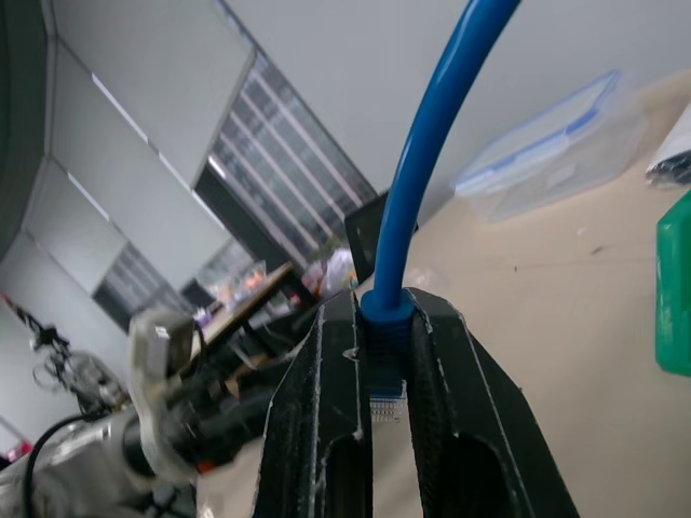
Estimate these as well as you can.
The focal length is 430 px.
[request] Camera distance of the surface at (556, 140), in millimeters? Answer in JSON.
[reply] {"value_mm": 403}
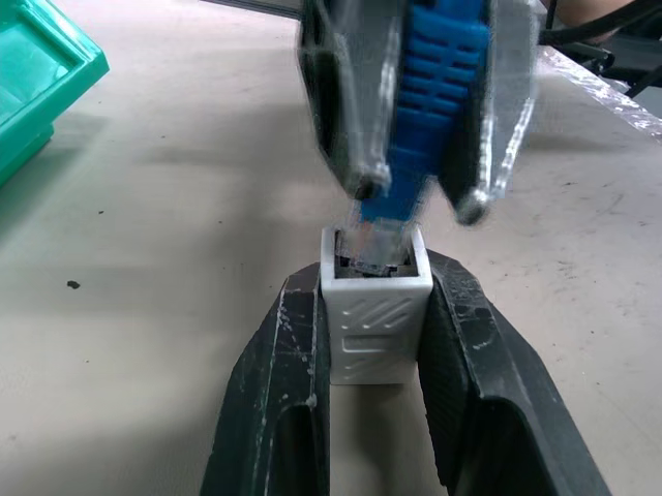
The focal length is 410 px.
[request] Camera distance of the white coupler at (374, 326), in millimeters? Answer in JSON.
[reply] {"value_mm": 80}
